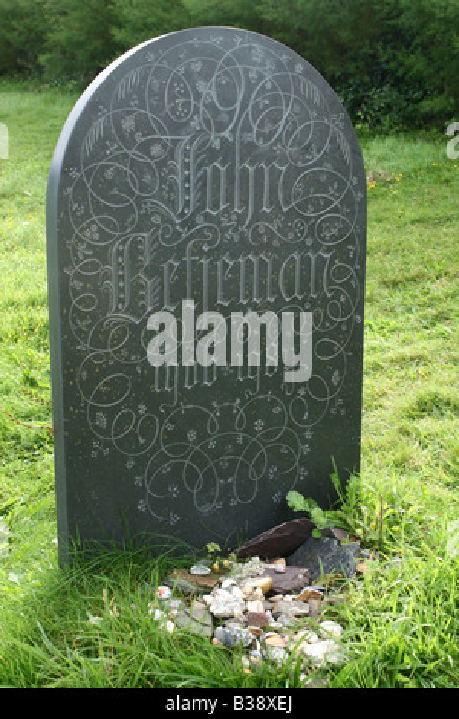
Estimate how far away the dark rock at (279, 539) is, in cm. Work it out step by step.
Edge pixels: (238, 558), (313, 523)
Physical span: about 28.5 cm
Apparent span = sqrt((313 - 238)^2 + (558 - 523)^2) = 83 px
Focal length: about 750 px
Distance from the camera = focal length * physical span / apparent span = 750 * 28.5 / 83 = 257.5 cm
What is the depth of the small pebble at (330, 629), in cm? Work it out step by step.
Edge pixels: (318, 629), (343, 629)
Physical span: about 6.7 cm
Apparent span = 343 - 318 = 25 px
Distance from the camera = focal length * physical span / apparent span = 750 * 6.7 / 25 = 201.0 cm
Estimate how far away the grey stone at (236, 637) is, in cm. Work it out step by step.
Edge pixels: (213, 637), (254, 637)
Physical span: about 11.2 cm
Apparent span = 254 - 213 = 41 px
Distance from the camera = focal length * physical span / apparent span = 750 * 11.2 / 41 = 204.9 cm
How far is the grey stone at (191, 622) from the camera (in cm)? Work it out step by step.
Edge pixels: (174, 622), (212, 622)
Physical span: about 10.6 cm
Apparent span = 212 - 174 = 38 px
Distance from the camera = focal length * physical span / apparent span = 750 * 10.6 / 38 = 209.2 cm
